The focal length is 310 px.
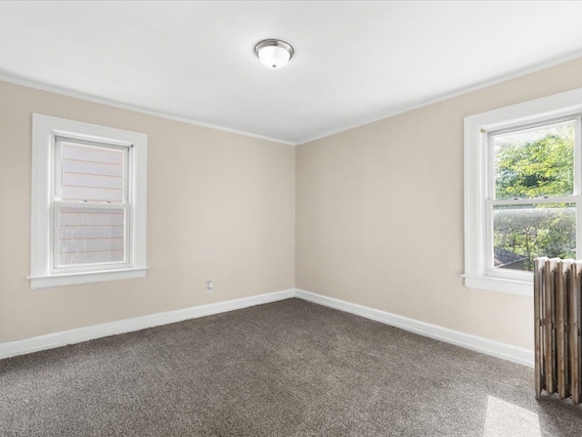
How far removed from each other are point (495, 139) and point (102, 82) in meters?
3.65

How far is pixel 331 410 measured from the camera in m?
1.98

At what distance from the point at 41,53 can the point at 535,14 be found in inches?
135

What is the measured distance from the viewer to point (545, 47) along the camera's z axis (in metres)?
2.26

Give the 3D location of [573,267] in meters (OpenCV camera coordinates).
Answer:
(1.76, 0.31, 1.92)

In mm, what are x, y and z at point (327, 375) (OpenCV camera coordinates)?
(289, 1226, 2439)

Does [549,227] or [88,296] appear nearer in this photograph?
[549,227]

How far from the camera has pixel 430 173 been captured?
326cm

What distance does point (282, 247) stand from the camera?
4822 millimetres

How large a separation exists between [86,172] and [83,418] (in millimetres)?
2334

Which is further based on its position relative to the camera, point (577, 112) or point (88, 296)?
point (88, 296)

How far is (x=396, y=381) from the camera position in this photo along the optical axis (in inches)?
92.2

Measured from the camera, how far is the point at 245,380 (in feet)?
7.76

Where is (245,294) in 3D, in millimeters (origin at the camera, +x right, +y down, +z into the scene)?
(-632, 1067, 4396)

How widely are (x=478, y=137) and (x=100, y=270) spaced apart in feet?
13.0

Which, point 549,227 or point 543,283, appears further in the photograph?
point 549,227

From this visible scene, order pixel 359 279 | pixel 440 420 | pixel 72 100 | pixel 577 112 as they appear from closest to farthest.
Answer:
pixel 440 420
pixel 577 112
pixel 72 100
pixel 359 279

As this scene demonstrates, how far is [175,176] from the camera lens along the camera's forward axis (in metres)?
3.77

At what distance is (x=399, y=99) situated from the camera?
128 inches

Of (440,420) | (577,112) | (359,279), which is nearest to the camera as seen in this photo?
(440,420)

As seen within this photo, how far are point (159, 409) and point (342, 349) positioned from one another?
1.61 meters

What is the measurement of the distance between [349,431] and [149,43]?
2.84 m

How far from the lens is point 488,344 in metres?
2.79
